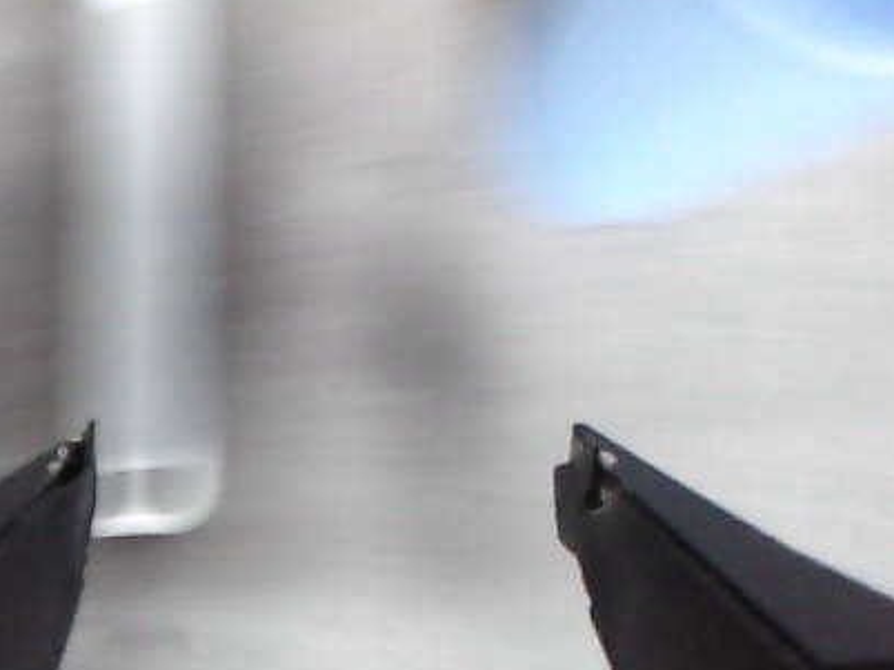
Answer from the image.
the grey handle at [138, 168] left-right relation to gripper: left
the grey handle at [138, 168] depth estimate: 24.0 centimeters
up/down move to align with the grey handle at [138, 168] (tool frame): up 0.8 centimeters
